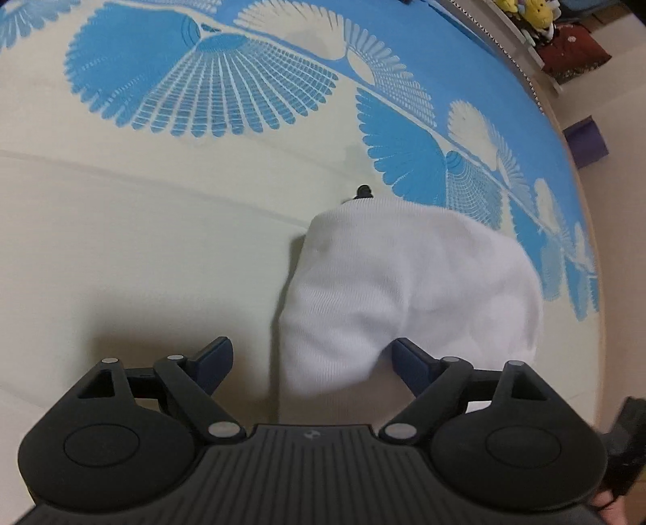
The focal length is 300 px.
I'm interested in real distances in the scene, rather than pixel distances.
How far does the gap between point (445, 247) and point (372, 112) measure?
7.74 inches

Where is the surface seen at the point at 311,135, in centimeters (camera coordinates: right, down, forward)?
(-0.3, -11.3, 23.4)

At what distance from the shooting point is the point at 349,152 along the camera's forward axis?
0.250 metres

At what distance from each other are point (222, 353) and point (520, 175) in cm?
58.5

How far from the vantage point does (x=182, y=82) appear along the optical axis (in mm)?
185

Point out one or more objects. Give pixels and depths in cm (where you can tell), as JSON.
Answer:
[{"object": "bed sheet", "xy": [141, 251], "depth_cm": 15.5}, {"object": "purple box", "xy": [586, 141]}]

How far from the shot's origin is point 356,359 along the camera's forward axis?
14.4cm

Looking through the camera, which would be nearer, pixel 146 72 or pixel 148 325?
pixel 148 325

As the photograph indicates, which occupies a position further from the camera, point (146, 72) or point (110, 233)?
point (146, 72)

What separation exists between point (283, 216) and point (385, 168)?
124 mm

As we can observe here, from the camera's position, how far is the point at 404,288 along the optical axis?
147mm

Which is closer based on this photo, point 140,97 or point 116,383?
point 116,383

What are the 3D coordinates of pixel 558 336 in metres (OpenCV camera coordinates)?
(0.466, 0.127, 0.427)

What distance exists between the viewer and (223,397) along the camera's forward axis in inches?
6.35

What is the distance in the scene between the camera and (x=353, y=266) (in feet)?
0.489

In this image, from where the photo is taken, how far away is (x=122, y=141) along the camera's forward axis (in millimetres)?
157

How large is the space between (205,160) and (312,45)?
0.671ft

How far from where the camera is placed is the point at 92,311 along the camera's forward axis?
0.134 m
